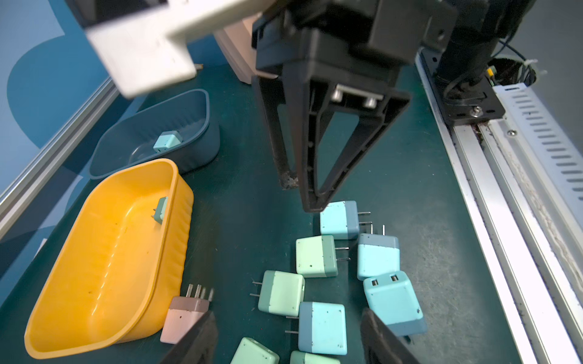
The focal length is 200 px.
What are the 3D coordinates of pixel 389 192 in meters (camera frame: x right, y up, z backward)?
(0.133, 0.000, -0.267)

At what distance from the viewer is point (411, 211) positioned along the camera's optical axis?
0.248m

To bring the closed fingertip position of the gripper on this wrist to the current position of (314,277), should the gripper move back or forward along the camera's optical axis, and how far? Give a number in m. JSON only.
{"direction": "forward", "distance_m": 0.140}

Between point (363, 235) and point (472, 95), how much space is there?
25.6 cm

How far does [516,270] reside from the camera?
199mm

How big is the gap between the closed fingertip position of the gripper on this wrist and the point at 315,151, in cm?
7.2

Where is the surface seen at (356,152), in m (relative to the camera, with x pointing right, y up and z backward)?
(0.041, 0.022, -0.122)

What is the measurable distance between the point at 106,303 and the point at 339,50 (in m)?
0.387

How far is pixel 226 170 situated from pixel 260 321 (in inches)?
8.91

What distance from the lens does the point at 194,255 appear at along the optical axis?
0.937 ft

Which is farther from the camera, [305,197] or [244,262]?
[244,262]

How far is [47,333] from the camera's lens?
0.723ft

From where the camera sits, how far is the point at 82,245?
0.278 metres

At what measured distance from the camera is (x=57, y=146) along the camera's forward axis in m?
0.394

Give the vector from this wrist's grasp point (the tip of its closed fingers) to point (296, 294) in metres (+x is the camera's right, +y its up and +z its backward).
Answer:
(0.008, -0.047, -0.114)

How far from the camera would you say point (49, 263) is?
0.350 metres

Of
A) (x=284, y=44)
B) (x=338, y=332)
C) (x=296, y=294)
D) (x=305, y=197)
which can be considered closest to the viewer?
(x=284, y=44)

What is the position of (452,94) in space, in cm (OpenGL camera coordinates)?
(24.1, 13.6, -29.9)

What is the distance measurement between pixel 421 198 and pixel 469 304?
4.37 inches

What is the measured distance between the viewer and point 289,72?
0.304 ft

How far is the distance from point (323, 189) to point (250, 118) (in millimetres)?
325

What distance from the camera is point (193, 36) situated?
0.080m

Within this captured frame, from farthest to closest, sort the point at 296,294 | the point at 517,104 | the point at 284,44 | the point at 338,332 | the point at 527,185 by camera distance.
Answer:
1. the point at 517,104
2. the point at 527,185
3. the point at 296,294
4. the point at 338,332
5. the point at 284,44

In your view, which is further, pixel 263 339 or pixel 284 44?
pixel 263 339

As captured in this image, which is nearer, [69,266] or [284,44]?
[284,44]

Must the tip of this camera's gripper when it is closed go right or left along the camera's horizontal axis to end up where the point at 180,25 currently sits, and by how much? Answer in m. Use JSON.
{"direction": "left", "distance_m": 0.037}

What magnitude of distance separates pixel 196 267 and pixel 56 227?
0.352 metres
